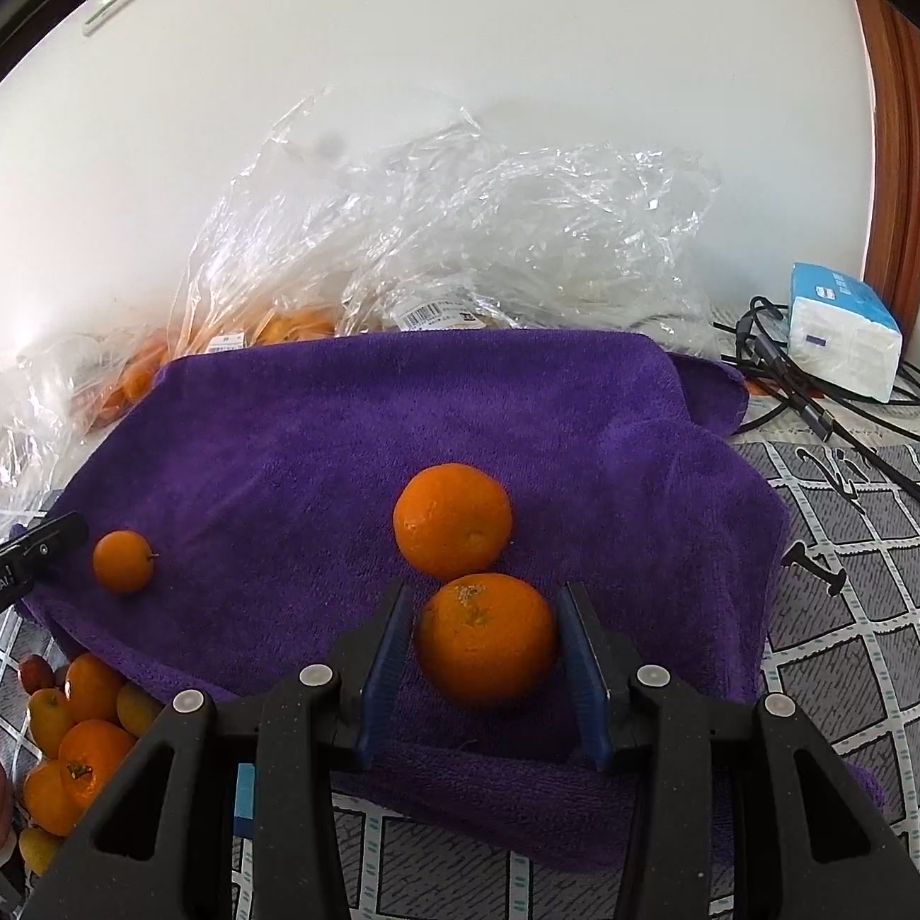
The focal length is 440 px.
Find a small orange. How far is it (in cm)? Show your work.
Pixel: (453, 512)
Endpoints: (400, 496), (503, 547)
Size in pixels = √((503 − 400)² + (547 − 496)²) = 115 px
Real size ≈ 3.8 cm
Distance = focal length × real size ÷ size in pixels = 440 × 3.8 ÷ 115 = 14.5 cm
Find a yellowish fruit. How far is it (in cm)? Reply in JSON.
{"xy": [139, 707], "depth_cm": 10.2}
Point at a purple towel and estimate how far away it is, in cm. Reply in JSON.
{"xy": [261, 468], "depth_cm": 21.4}
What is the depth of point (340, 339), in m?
0.242
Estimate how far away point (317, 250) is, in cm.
30.0
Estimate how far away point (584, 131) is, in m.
0.264
